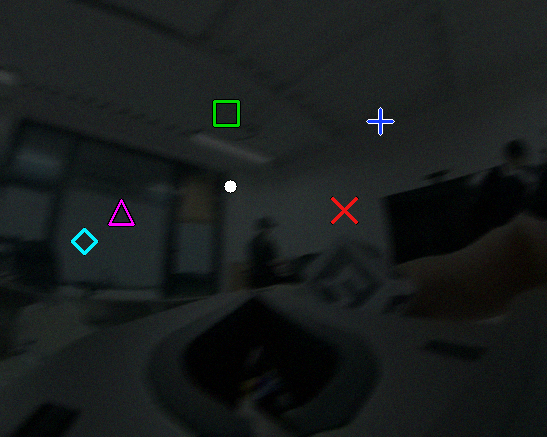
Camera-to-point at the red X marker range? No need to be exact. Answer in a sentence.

That's 2.7 m.

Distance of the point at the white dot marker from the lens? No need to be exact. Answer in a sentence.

That's 3.4 m.

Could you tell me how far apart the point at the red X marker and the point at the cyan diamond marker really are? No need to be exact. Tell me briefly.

Somewhere around 3.7 m.

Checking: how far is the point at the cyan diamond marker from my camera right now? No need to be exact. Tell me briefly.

1.9 m, roughly.

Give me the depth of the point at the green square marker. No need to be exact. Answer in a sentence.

I'd say 2.3 m.

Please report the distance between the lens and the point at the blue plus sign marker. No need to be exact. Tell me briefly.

About 2.4 m.

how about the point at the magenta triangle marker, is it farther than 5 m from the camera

No.

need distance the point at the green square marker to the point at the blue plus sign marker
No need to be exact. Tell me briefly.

Just about 2.2 m.

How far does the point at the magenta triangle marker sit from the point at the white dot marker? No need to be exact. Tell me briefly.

1.9 m

